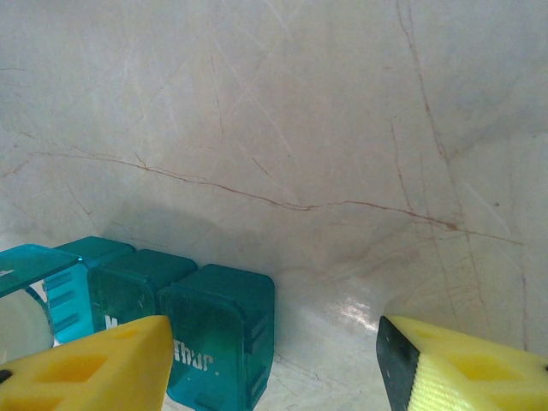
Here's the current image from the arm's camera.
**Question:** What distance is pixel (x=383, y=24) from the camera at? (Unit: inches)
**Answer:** 3.0 inches.

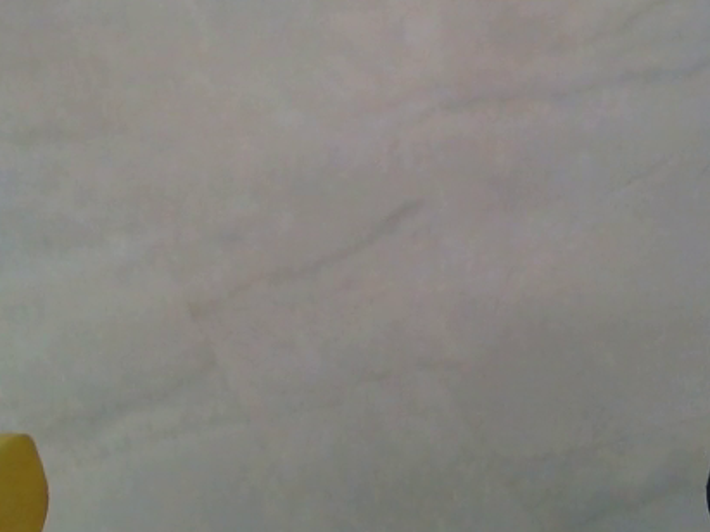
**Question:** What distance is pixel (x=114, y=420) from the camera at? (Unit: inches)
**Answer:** 8.8 inches.

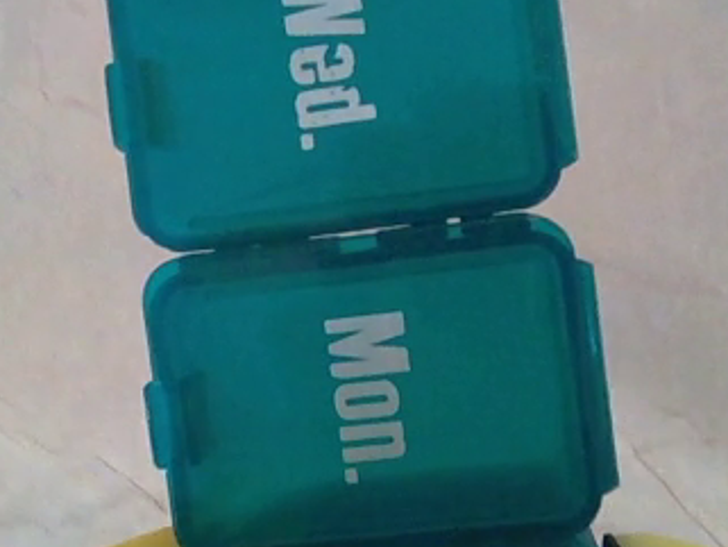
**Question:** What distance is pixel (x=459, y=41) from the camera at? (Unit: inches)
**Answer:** 2.9 inches.

